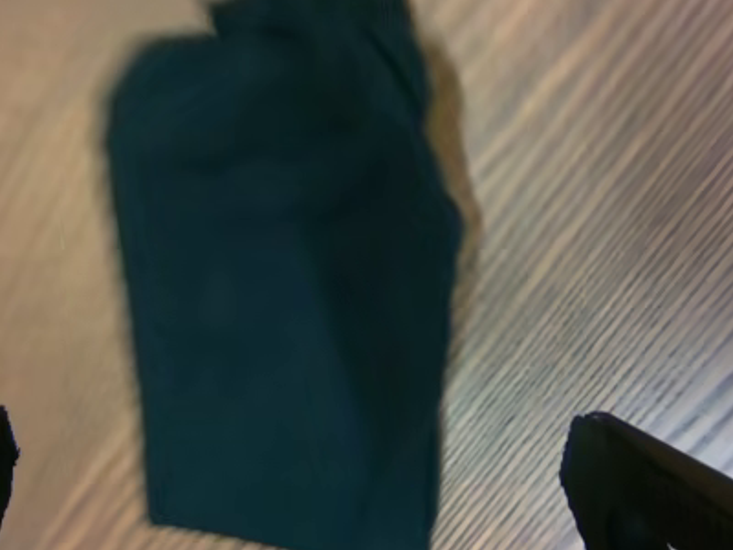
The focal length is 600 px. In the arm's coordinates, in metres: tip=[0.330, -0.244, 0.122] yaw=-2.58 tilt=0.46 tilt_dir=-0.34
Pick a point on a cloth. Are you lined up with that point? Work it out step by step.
Cloth: pixel (286, 209)
Going straight down, the gripper lands at: (395, 292)
Error right in the picture ≈ -0.044 m
Error up in the picture ≈ 0.030 m
Picture right, in the arm's axes = (cos(yaw), sin(yaw)) = (cos(-2.58), sin(-2.58)) = (-0.846, -0.533)
Picture up, in the arm's axes = (-sin(yaw), cos(yaw)) = (0.533, -0.846)
Move = error right × picture right + error up × picture up = -0.044 × (-0.846, -0.533) + 0.030 × (0.533, -0.846) = (0.053, -0.002) m
Goal = tip + move = (0.330, -0.244) + (0.053, -0.002) = (0.383, -0.246) m
Length of the move = √(0.053² + (-0.002)²) = 0.053 m
Lined up (within 0.02 m)? 0.053 ≥ 0.02, so no
